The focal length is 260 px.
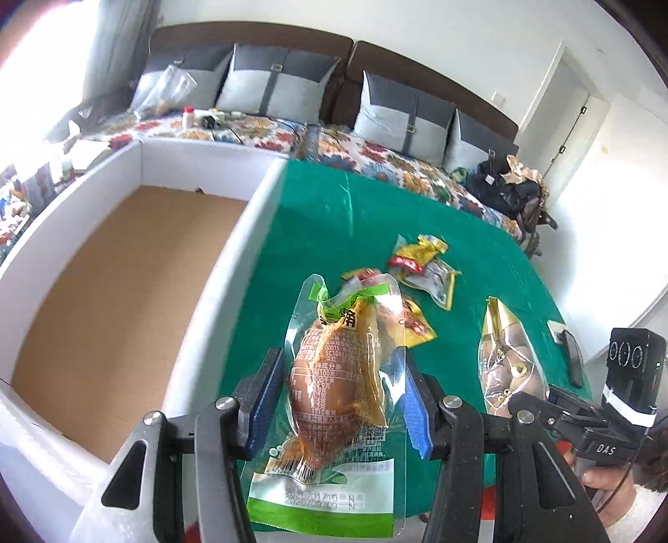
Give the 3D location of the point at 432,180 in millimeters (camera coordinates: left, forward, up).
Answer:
(-458, 1102, 516)

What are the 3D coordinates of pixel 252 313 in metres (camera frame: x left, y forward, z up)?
(0.100, 0.295, -0.031)

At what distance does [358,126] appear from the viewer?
1181 mm

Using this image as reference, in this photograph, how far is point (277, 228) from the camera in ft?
1.339

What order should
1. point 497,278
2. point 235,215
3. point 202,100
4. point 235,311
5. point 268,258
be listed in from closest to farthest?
point 235,311
point 268,258
point 235,215
point 497,278
point 202,100

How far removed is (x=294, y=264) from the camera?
368mm

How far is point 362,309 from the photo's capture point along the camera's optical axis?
13.0 cm

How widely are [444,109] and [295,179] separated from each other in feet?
4.076

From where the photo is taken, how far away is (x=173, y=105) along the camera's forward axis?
0.852 meters

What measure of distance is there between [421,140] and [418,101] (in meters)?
0.239

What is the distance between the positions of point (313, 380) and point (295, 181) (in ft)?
1.689

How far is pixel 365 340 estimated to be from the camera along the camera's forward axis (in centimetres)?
12.3

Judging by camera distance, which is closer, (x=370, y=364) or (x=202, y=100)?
(x=370, y=364)

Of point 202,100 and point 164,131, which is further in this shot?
point 202,100

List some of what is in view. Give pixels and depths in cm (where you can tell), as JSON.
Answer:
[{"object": "green cloth", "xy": [317, 233], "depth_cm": 42.9}, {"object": "clear meat pouch", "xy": [338, 401]}, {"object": "white box", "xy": [125, 259], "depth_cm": 27.0}]

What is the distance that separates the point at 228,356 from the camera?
0.251 meters

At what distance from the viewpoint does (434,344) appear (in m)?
0.349

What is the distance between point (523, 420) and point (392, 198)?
62.3cm
